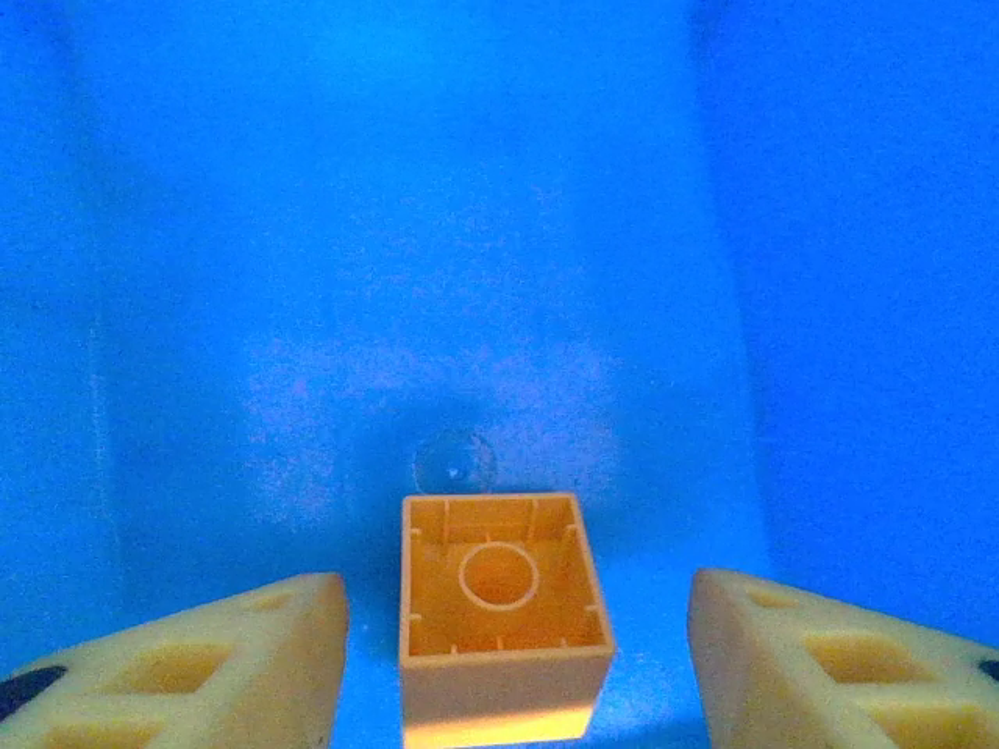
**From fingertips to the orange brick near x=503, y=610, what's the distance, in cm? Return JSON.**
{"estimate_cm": 0.4}

